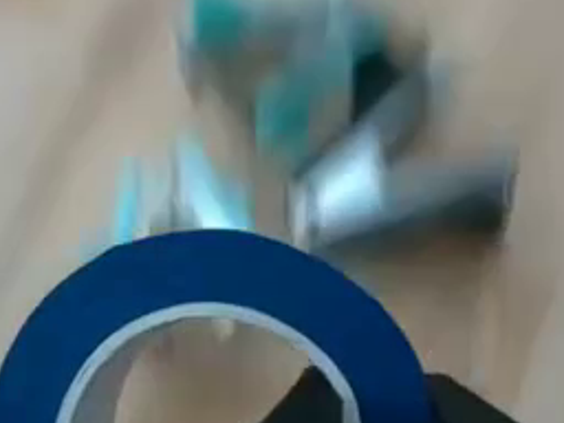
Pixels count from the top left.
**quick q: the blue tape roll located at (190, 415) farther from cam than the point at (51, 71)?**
no

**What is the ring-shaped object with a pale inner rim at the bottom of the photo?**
A roll of tape

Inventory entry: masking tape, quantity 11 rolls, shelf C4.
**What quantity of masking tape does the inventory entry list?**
11 rolls

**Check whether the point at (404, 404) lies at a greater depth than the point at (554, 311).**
no

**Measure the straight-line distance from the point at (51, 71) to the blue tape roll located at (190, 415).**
Just about 14.6cm.

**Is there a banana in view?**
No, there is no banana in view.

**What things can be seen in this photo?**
A roll of blue tape, a blurry silvery cylinder, some blurry teal and light blue items, and dark gripper parts over a light brown surface.

